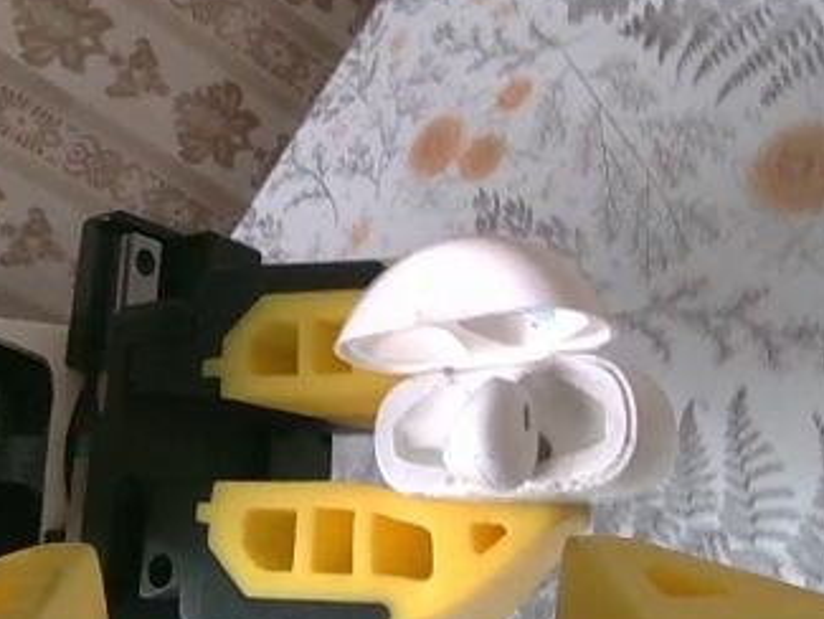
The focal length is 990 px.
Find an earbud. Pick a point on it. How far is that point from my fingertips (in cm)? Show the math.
Where the fingertips would meet: at (331, 584), depth ≈ 9.3 cm
Earbud: at (490, 447), depth ≈ 14.3 cm
Forward = object depth - fingertip depth = 14.3 - 9.3 = 5.0 cm
Right of the fingertips ≈ 2.4 cm
Down from the fingertips ≈ -0.1 cm
Total distance = sqrt(forward^2 + right^2 + down^2) = sqrt(5.0^2 + 2.4^2 + (-0.1)^2) = 5.5 cm
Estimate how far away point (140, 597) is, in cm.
18.3
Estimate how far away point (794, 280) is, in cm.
36.9
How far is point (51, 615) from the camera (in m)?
0.078
